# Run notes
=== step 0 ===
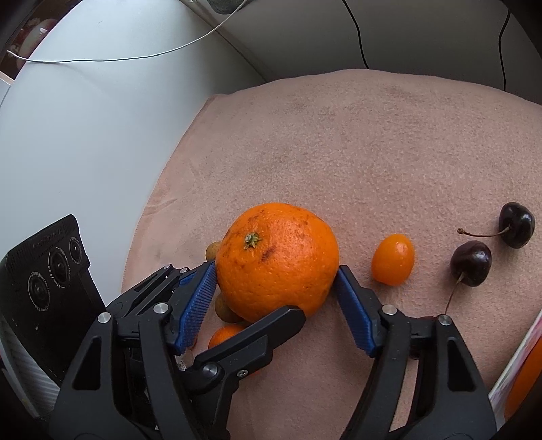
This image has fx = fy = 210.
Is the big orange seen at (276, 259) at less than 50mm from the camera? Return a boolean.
false
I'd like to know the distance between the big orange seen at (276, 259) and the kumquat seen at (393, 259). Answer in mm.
60mm
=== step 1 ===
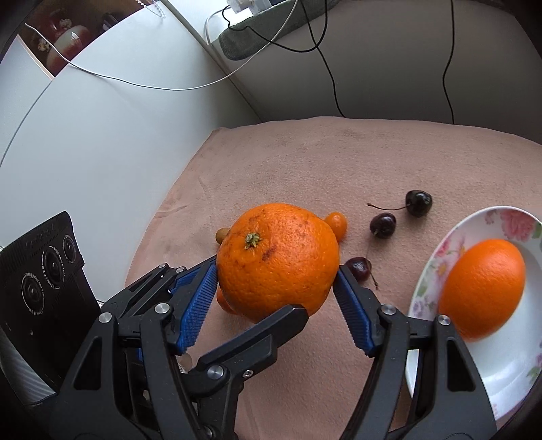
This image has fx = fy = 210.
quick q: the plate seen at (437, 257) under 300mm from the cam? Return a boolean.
true
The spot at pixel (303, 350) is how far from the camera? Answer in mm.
155mm
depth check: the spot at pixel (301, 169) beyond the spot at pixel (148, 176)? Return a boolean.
false
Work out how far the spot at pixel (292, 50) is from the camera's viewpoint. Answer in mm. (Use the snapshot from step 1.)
271mm
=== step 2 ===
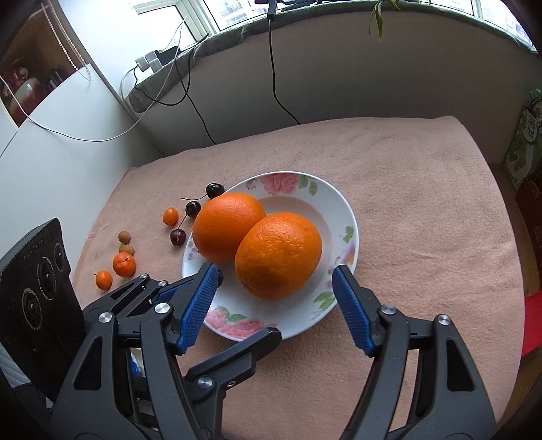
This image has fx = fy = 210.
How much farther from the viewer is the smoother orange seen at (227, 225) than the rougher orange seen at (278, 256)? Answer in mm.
49mm
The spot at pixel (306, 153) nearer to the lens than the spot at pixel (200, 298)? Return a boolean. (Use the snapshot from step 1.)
false
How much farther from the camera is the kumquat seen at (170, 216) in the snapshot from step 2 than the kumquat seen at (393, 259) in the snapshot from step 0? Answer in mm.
203mm
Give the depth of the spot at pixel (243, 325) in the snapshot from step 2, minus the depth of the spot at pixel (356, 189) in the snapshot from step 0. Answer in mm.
21mm
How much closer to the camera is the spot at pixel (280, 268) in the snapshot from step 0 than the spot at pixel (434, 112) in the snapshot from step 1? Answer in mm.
181mm
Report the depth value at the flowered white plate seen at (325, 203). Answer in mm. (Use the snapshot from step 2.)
199mm
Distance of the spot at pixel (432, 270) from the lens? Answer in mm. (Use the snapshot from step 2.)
144mm
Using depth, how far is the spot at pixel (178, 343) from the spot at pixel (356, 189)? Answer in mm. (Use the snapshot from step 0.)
136mm
